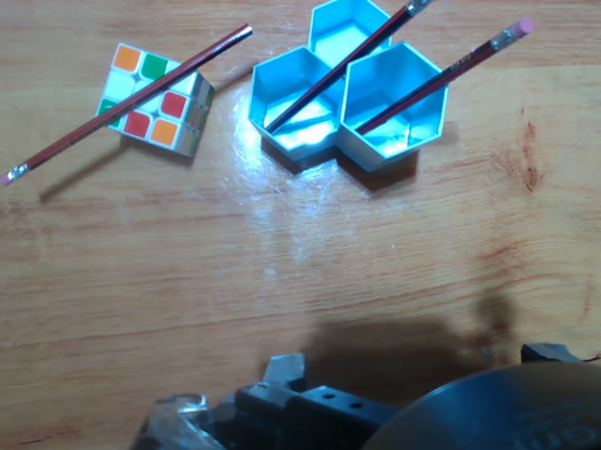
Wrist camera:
how far away is the spot at (387, 180) from the spot at (486, 141)
A) 0.079 m
B) 0.041 m
Answer: A
Give an estimate of the distance between the spot at (391, 255) and the spot at (435, 275).
A) 0.004 m
B) 0.036 m
C) 0.009 m
D) 0.018 m
Answer: B
What depth would a depth sensor at the camera report for the spot at (435, 275)?
A) 0.278 m
B) 0.182 m
C) 0.424 m
Answer: C
I'm checking: the spot at (391, 255) further than 0.77 m from the camera?
A) Yes
B) No
Answer: B
Say the depth of the spot at (306, 264).
A) 0.426 m
B) 0.734 m
Answer: A
What is the Euclidean distance between the spot at (306, 264) and the spot at (440, 29)?
A) 0.098 m
B) 0.413 m
C) 0.201 m
D) 0.048 m
Answer: C
Depth estimate for the spot at (387, 180), please.
A) 0.651 m
B) 0.423 m
Answer: B
Camera-to-spot at (440, 29) range?
A) 0.860 m
B) 0.420 m
C) 1.761 m
D) 0.205 m
Answer: B
